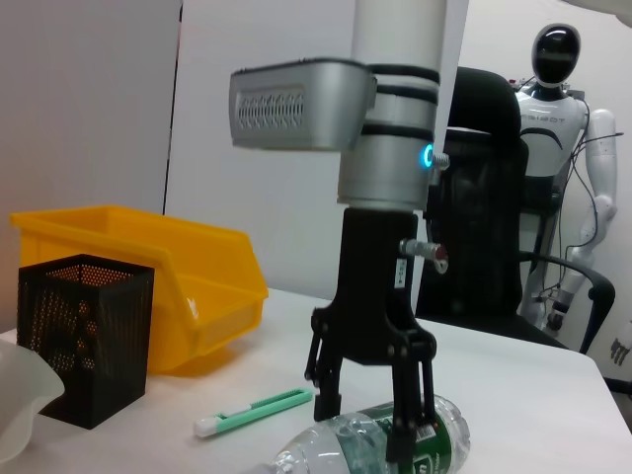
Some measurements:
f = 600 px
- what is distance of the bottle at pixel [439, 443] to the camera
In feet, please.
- 1.3 ft
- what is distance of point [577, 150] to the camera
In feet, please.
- 7.3 ft
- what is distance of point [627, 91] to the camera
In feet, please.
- 7.9 ft
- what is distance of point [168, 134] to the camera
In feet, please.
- 2.9 ft
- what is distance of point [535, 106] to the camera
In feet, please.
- 7.1 ft
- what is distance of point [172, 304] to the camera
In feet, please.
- 1.7 ft
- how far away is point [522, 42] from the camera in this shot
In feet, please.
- 8.2 ft
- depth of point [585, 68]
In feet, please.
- 8.0 ft
